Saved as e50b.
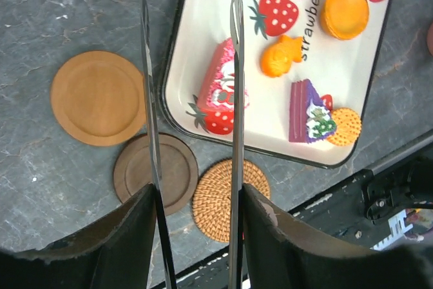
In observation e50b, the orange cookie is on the right.
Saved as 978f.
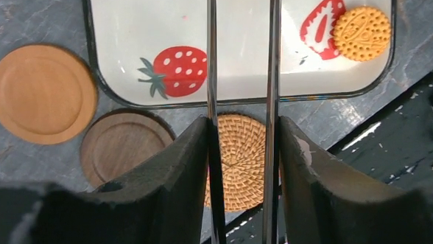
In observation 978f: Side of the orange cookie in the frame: right.
